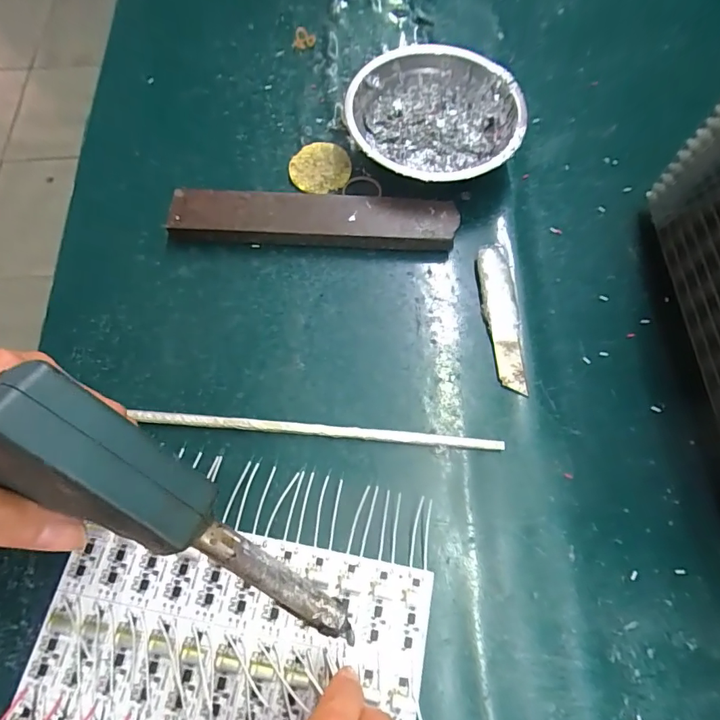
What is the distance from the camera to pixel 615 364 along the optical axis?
28.4 centimetres

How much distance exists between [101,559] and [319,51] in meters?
0.401

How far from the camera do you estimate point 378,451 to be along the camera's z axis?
0.873 ft

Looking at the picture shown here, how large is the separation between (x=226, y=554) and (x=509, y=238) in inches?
10.38

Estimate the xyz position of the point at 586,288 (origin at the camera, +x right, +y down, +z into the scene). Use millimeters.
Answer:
(153, -48, 301)

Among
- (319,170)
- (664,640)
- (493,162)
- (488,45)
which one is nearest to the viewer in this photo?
(664,640)

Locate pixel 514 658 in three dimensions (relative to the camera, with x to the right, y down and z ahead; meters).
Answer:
(0.080, 0.155, 0.230)

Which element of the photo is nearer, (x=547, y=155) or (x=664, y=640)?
(x=664, y=640)

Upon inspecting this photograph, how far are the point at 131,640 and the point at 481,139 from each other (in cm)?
38.4

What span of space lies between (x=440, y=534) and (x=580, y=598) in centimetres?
8.1

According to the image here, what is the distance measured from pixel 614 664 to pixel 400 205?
0.297 m

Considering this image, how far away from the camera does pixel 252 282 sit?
0.308 meters

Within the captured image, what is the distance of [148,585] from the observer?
0.239 m

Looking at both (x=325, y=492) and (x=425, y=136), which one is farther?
(x=425, y=136)

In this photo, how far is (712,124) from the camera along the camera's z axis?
257mm

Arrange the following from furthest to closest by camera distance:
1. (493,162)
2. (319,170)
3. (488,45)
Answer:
(488,45) → (319,170) → (493,162)

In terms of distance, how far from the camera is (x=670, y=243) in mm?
296

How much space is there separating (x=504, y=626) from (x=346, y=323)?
0.196m

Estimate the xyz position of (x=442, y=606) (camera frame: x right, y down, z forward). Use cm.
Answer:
(4.4, 13.2, 23.9)

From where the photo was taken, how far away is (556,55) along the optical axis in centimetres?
37.0

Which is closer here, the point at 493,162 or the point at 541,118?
the point at 493,162

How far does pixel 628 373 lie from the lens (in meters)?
0.283

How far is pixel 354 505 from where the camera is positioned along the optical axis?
255mm
